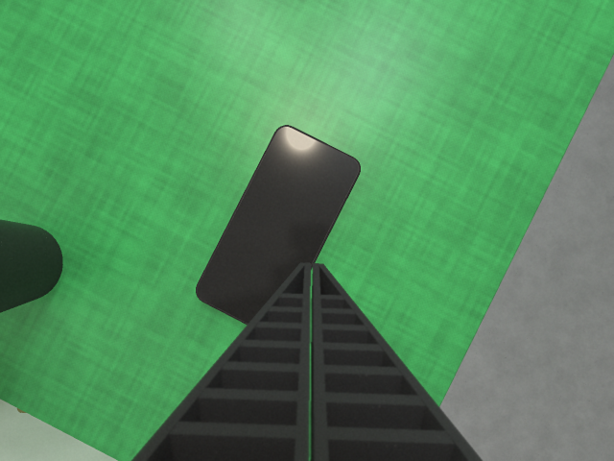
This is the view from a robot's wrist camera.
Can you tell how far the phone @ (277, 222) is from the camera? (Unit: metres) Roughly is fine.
Roughly 0.24 meters from the viewpoint.

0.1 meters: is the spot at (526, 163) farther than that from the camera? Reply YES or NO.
YES

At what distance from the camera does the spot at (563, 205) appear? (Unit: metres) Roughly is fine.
It's 0.93 meters away.

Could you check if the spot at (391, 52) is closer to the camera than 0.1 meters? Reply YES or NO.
NO

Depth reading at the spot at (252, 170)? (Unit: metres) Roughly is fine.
0.25 meters.

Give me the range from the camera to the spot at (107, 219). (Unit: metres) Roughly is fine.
Roughly 0.25 meters from the viewpoint.

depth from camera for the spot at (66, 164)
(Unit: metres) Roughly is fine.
It's roughly 0.25 meters from the lens.

